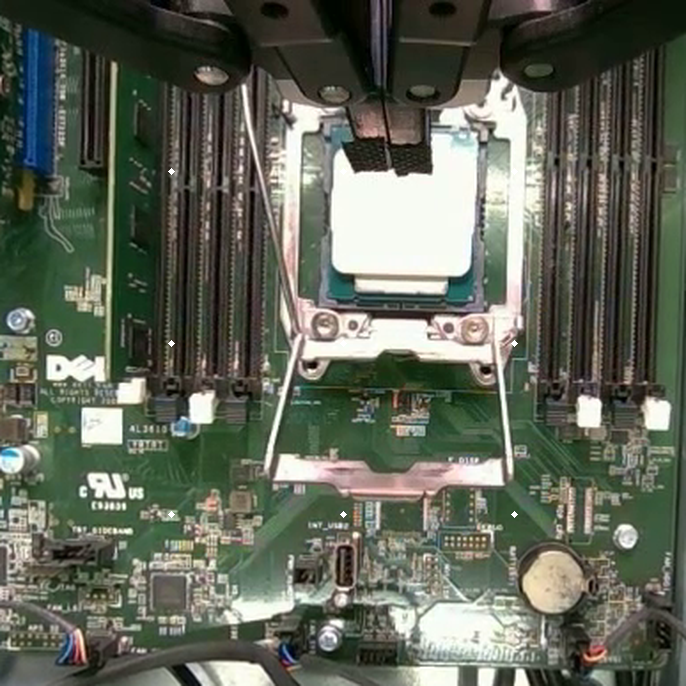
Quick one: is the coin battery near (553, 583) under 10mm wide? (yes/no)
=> No.
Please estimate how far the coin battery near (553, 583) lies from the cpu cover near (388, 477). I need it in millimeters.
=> 62mm.
